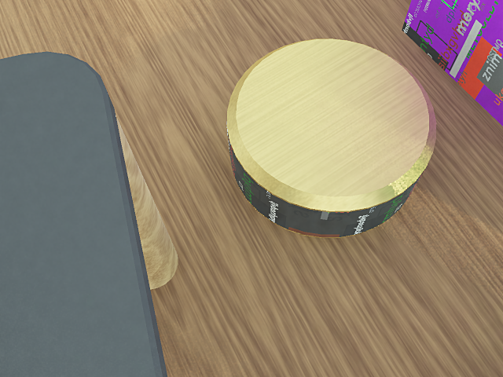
For this image, determine the depth of the can at (x=328, y=137). [inches] Just the number.
Answer:
7.7
How far away from the viewer does the point at (x=372, y=73) sit (inches)? Just the number.
Answer:
8.3
Next: the point at (x=89, y=115) or the point at (x=346, y=161), which is closer to the camera?
Answer:
point at (x=89, y=115)
Judging from the image, how far is the point at (x=264, y=152) from the can at (x=328, y=137) (inches)? Just the number.
Answer:
1.0
